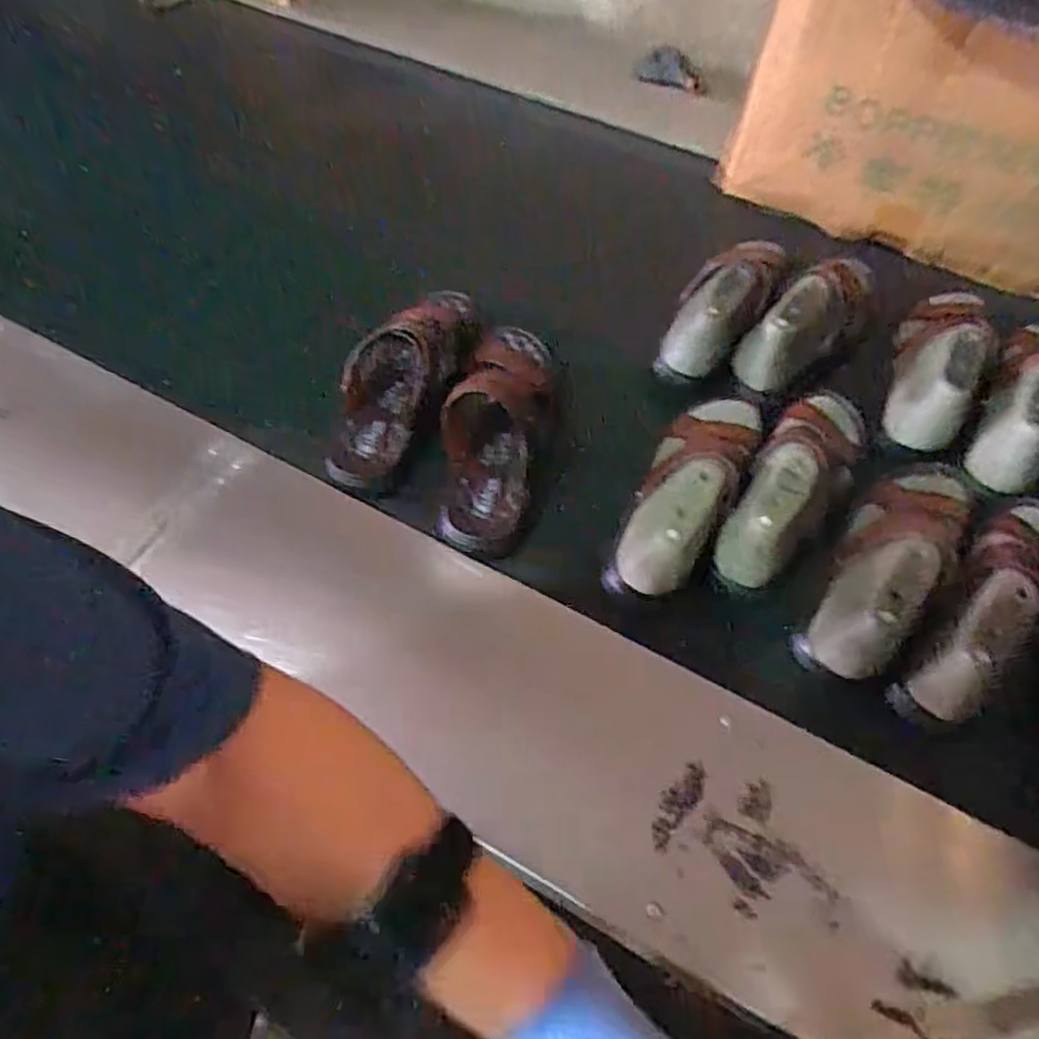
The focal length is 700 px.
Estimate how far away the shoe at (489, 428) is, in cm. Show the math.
Opposite edges: (518, 327), (462, 553)
True size across the line of sight ≈ 24.8 cm
Size in pixels = √((518 − 462)² + (553 − 327)²) = 233 px
Depth = focal length × true size ÷ size in pixels = 700 × 24.8 ÷ 233 = 74.5 cm
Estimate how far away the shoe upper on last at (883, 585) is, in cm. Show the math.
Opposite edges: (939, 464), (837, 677)
True size across the line of sight ≈ 22.8 cm
Size in pixels = √((939 − 837)² + (677 − 464)²) = 236 px
Depth = focal length × true size ÷ size in pixels = 700 × 22.8 ÷ 236 = 67.6 cm
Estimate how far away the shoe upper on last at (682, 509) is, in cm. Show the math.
Opposite edges: (731, 398), (639, 594)
True size across the line of sight ≈ 22.1 cm
Size in pixels = √((731 − 639)² + (594 − 398)²) = 217 px
Depth = focal length × true size ÷ size in pixels = 700 × 22.1 ÷ 217 = 71.3 cm
